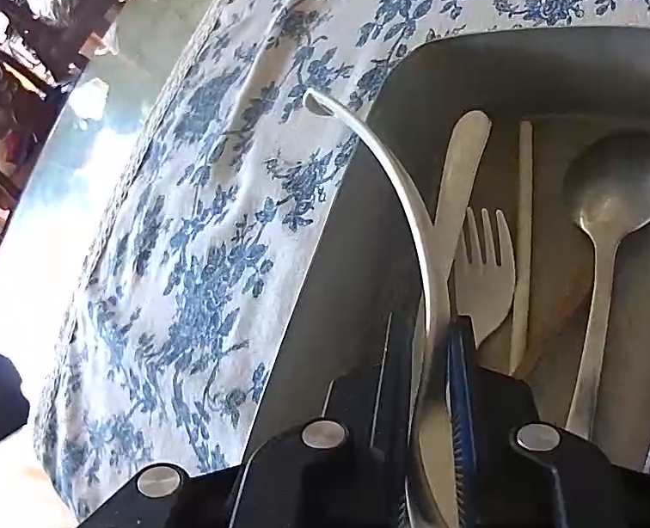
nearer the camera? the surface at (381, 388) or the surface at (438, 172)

The surface at (381, 388)

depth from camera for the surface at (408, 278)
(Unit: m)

0.209 m

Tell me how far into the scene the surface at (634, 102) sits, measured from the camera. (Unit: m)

0.161 m

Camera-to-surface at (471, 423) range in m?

0.085 m

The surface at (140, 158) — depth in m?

0.441 m

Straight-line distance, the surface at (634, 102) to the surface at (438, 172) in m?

0.083 m

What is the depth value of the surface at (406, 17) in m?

0.284 m

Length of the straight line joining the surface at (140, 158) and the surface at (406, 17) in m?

0.267 m

